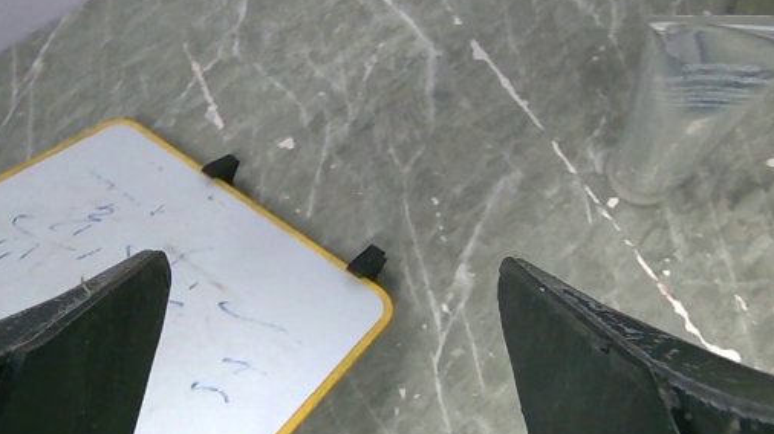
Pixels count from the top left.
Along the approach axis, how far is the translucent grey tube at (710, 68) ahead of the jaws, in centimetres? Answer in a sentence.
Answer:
Along the tool axis, the translucent grey tube at (710, 68) sits beyond the tool tip by 14.6 centimetres.
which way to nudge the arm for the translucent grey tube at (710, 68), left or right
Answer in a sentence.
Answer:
With respect to the fingers, the translucent grey tube at (710, 68) is located on the right.
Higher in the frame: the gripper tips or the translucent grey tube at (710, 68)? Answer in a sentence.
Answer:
In the frame, the translucent grey tube at (710, 68) appears higher than the gripper tips.
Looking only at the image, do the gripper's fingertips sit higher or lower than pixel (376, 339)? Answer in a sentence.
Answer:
In the image, the gripper's fingertips appear higher than pixel (376, 339).
